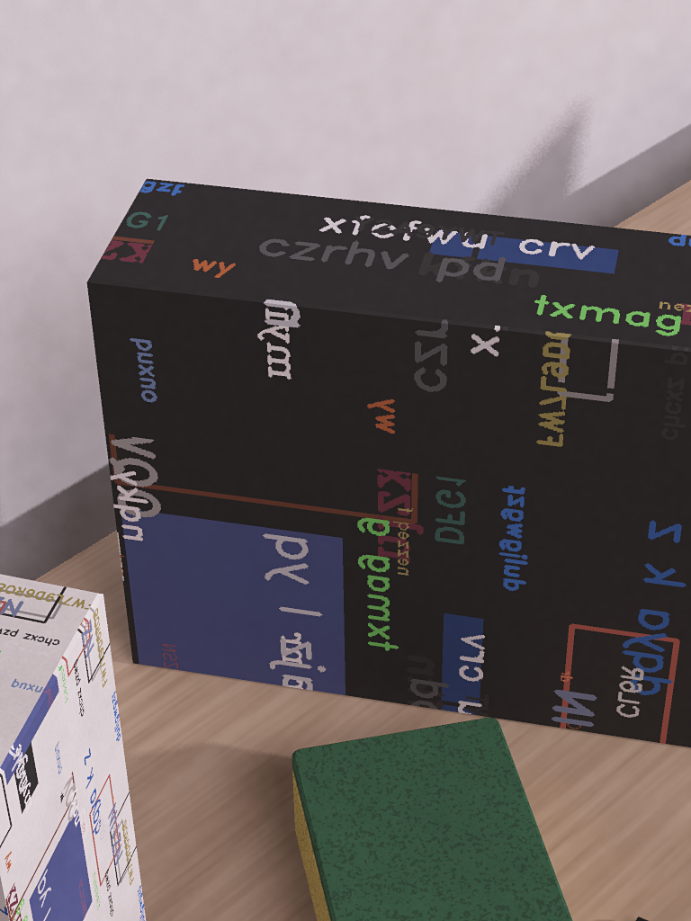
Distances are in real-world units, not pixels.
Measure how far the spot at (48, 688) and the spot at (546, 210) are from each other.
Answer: 61.9 cm
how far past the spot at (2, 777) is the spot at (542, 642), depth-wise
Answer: 26.3 cm
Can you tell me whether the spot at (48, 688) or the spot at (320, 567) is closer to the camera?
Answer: the spot at (48, 688)
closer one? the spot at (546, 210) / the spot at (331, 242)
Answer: the spot at (331, 242)
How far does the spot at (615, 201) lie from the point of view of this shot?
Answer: 98.5 cm
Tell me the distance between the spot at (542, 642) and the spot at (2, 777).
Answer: 29.2 cm
